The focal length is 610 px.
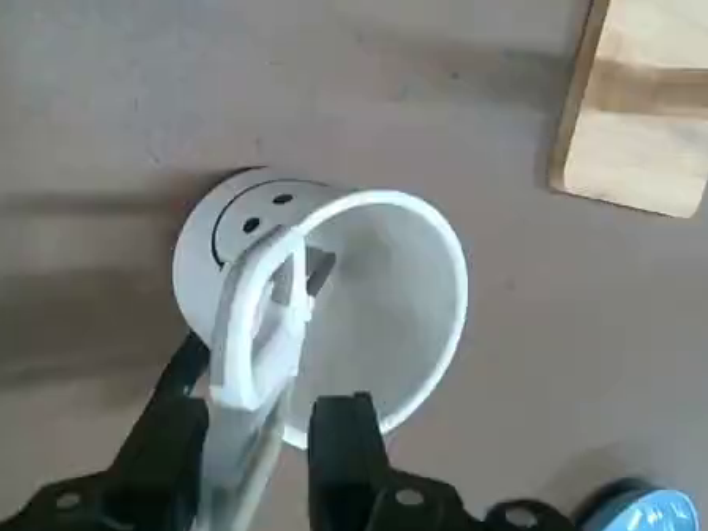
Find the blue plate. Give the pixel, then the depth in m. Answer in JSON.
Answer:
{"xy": [639, 527], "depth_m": 0.544}

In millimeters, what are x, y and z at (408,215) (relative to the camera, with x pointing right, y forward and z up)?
(20, 227, 19)

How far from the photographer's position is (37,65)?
21.0 cm

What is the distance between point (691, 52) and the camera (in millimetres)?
407

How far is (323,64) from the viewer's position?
27.5 centimetres

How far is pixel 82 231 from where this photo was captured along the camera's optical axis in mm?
235

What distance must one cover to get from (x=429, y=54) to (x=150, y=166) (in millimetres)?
152

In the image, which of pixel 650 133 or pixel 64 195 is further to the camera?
pixel 650 133

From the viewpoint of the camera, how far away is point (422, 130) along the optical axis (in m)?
0.32

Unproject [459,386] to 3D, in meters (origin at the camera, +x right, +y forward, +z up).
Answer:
(0.064, 0.386, -0.074)

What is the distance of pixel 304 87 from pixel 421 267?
98 mm

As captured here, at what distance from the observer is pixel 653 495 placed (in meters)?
0.52

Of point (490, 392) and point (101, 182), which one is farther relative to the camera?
point (490, 392)

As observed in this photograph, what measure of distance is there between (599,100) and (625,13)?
0.168 ft

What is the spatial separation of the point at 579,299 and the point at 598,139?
4.39 inches

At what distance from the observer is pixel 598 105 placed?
373 mm

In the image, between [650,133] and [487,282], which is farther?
[650,133]

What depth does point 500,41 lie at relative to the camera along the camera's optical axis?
1.085 feet
